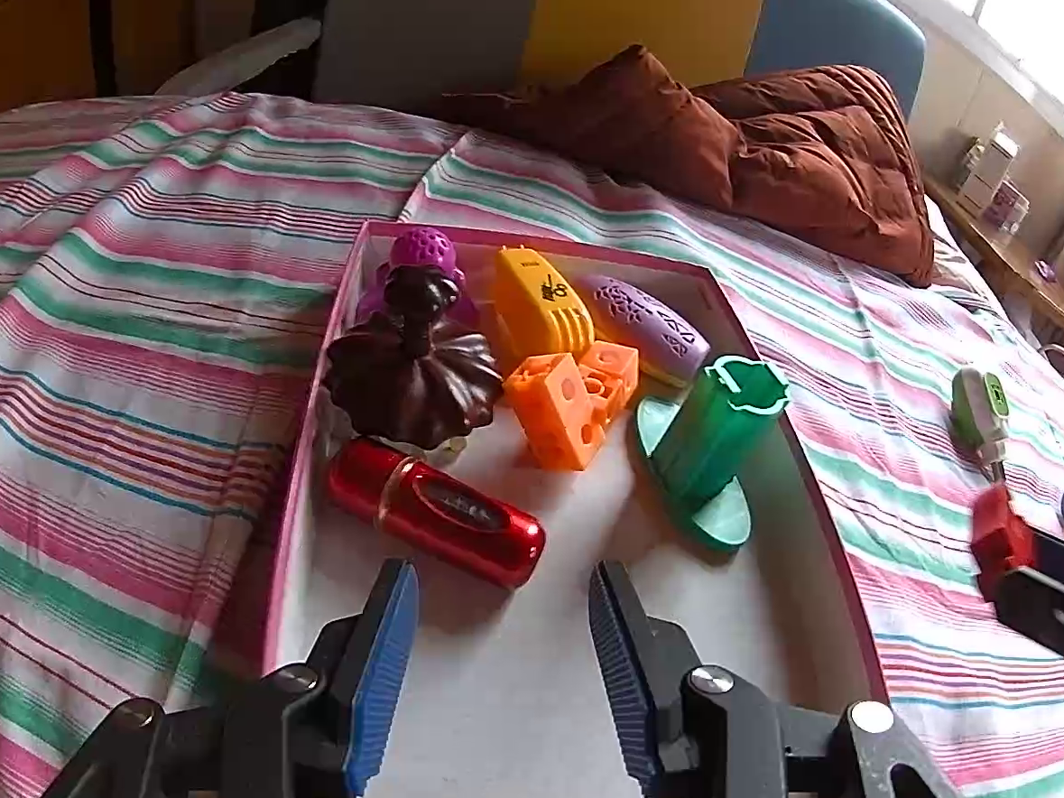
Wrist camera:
[request] What's the distance from my viewpoint to the brown quilt @ (808, 150)? Report lengths in cm. A rough figure will do. Digits only.
[reply] 43
[request] Can you estimate how long the red cylinder @ (421, 505) is? Report lengths in cm. A rough figure will do. Digits only.
[reply] 7
[request] What's the range from the camera to the striped bedspread @ (60, 338)? Report lengths in cm. A rough figure will do. Digits only.
[reply] 21
[request] The red cylinder @ (421, 505) or the green-and-white plug @ (977, 394): which one is nearer the camera?
[reply] red cylinder
[request] how far away is the red cylinder @ (421, 505) from the brown quilt @ (808, 150)
Report lengths in cm. A rough figure will do. Digits only.
[reply] 51
